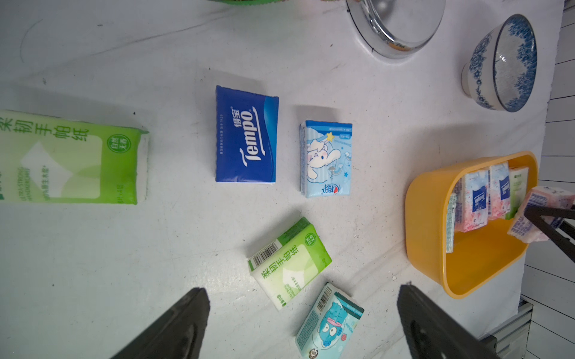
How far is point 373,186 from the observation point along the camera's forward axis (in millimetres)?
269

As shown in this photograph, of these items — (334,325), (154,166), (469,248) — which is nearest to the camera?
(154,166)

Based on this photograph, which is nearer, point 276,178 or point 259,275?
point 259,275

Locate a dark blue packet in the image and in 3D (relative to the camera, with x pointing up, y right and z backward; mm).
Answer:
[246,135], at (35, -42, -169)

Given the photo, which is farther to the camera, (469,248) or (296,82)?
(469,248)

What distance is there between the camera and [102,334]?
0.551 ft

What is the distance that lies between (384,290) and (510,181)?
0.240 metres

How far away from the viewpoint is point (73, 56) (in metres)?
0.144

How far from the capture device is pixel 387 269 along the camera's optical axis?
0.981 ft

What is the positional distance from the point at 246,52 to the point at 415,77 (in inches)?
9.01

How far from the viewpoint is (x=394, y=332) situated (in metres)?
0.322

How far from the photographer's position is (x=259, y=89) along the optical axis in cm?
19.7

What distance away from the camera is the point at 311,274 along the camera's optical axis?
210 millimetres

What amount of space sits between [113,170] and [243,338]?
19.7cm

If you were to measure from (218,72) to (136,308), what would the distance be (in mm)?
208

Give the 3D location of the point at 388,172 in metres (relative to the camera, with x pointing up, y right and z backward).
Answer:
(0.010, 0.125, -0.277)

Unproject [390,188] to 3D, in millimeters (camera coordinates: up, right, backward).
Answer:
(-10, 130, -282)

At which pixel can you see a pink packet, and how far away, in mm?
(532, 231), 269 mm

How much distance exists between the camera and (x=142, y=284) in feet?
0.576
